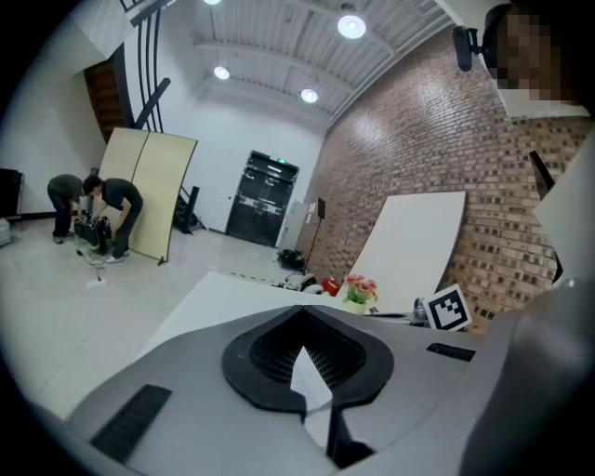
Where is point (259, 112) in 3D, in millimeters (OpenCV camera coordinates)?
(-1579, -4866, 4275)

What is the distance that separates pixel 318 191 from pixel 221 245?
3.197 m

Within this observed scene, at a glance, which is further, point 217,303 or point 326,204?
point 326,204

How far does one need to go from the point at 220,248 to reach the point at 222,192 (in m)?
2.370

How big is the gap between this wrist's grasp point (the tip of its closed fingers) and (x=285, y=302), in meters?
0.491

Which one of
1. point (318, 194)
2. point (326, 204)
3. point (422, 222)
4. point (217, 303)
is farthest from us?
point (318, 194)

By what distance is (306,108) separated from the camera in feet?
14.674

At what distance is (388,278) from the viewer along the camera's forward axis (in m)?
1.082

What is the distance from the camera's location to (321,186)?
4.019 m

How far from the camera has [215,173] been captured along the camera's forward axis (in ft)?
14.109

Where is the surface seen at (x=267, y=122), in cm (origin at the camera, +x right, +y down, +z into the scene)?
(-128.0, -443.3, 445.3)

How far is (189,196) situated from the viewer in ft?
10.545

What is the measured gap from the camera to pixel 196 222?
4.173 meters

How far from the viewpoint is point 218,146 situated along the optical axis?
4.123 metres

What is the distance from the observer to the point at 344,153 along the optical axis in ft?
10.135

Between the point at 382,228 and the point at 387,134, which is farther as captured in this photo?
the point at 387,134

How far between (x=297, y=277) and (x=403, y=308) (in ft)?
7.622

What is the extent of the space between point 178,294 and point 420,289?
7.566ft

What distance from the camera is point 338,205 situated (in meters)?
2.738

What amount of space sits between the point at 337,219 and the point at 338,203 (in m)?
0.383

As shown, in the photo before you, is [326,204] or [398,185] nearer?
[398,185]

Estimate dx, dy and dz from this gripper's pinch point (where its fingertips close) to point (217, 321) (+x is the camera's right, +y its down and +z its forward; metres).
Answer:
(-0.238, 0.179, 0.211)

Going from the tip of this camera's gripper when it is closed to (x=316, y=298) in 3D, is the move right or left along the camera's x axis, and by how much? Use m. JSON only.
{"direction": "right", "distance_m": 0.072}

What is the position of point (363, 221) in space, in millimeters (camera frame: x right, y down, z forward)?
(923, -225, 1941)

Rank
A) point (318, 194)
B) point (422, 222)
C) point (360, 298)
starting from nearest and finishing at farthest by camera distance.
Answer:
point (360, 298)
point (422, 222)
point (318, 194)

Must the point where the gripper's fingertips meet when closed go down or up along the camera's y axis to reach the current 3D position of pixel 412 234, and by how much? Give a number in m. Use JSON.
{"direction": "up", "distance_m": 0.075}

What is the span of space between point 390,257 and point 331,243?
1478 millimetres
